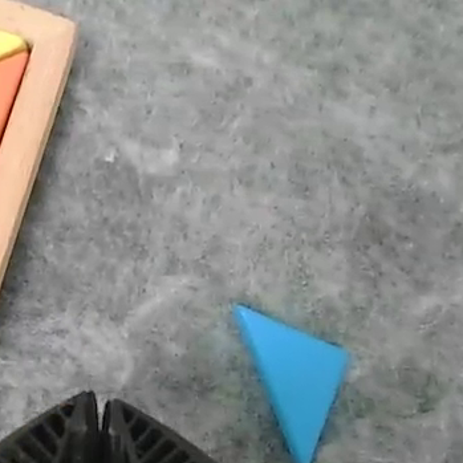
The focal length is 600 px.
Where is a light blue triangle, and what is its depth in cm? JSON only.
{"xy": [295, 378], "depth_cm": 16.4}
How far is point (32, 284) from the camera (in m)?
0.163
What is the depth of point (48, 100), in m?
0.158
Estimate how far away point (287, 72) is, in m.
0.177
